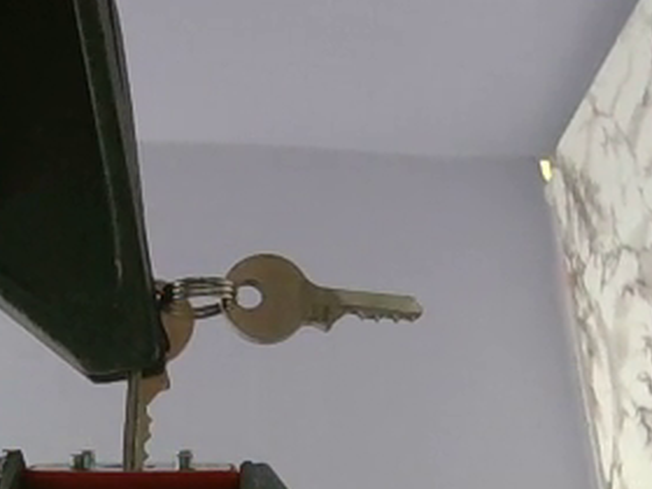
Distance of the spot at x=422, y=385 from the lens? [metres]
0.848 m
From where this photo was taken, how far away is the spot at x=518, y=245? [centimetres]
96.4 cm
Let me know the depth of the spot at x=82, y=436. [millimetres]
751 mm
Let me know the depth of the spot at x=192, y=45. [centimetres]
87.3 cm
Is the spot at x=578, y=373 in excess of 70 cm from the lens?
Yep
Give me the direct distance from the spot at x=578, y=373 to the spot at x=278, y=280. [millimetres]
769 mm
